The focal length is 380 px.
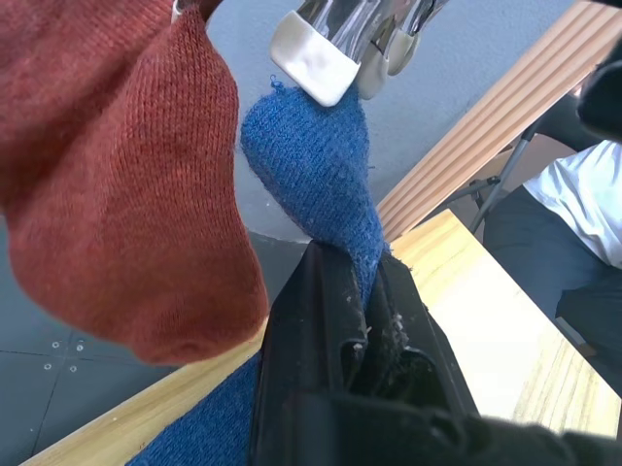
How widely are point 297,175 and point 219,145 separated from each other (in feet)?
0.072

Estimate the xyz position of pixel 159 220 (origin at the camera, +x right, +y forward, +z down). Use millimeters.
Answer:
(-34, 90, -3)

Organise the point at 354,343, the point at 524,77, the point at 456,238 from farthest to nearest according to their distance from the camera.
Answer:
the point at 456,238
the point at 524,77
the point at 354,343

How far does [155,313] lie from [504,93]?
342 millimetres

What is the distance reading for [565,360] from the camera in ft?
1.162

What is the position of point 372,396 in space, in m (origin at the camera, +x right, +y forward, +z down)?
(0.011, 0.065, 0.027)

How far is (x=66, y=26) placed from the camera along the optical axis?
3.13 inches

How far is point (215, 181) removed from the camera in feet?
0.288

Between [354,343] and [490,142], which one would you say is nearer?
[354,343]

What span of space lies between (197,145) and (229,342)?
71 mm

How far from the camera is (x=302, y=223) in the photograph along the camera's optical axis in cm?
7.9

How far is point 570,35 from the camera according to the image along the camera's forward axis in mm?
291

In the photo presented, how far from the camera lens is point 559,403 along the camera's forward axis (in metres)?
0.319

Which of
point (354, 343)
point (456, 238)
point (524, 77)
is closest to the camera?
point (354, 343)

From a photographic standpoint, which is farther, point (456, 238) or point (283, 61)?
point (456, 238)

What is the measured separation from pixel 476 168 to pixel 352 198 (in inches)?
14.09

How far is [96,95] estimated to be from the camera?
8.3cm

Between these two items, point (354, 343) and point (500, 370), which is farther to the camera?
point (500, 370)

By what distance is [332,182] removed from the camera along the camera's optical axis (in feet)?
0.245

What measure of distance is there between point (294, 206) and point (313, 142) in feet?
0.043

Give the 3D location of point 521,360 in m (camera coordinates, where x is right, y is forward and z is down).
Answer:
(0.192, 0.338, 0.113)

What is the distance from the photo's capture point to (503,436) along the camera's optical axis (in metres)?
0.048

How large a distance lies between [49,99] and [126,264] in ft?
0.139
